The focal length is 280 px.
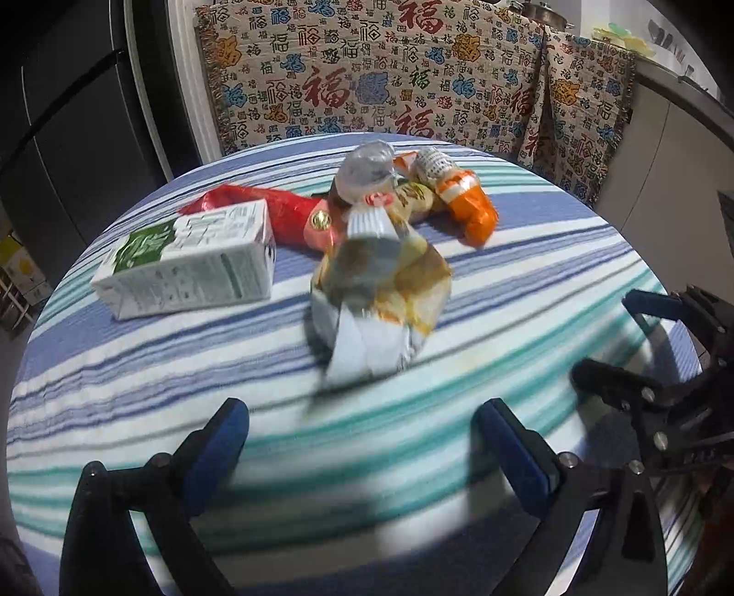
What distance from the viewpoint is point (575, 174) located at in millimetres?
584

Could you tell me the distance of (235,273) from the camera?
13.6 centimetres

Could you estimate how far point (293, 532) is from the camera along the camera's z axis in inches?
3.64

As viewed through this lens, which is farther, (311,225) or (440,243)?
(440,243)

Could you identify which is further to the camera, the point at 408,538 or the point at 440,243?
the point at 440,243

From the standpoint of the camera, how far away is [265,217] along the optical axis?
14.1 centimetres

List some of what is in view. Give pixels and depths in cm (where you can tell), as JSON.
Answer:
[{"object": "red wrapper", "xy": [284, 215], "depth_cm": 16.5}, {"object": "patterned cloth", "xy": [389, 77], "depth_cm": 53.8}, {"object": "orange wrapper", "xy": [473, 206], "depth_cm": 17.3}, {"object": "round striped table", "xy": [137, 366], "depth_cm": 13.1}, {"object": "dark cabinet", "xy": [68, 115]}]

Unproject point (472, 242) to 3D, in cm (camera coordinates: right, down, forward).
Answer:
(8.1, -5.4, 19.2)

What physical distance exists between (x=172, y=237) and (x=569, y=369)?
0.25m

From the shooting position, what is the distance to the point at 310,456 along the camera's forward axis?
0.371 ft

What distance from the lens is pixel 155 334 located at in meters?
0.14

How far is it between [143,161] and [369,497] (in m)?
0.88

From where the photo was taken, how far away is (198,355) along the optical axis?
0.14m

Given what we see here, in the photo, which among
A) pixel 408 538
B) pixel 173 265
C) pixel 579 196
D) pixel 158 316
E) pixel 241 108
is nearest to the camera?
pixel 408 538

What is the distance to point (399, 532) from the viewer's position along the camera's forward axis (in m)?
0.09

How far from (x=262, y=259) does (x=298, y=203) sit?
50 mm

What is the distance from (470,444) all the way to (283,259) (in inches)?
6.08

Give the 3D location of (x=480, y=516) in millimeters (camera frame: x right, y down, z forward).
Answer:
(54, 91, 96)
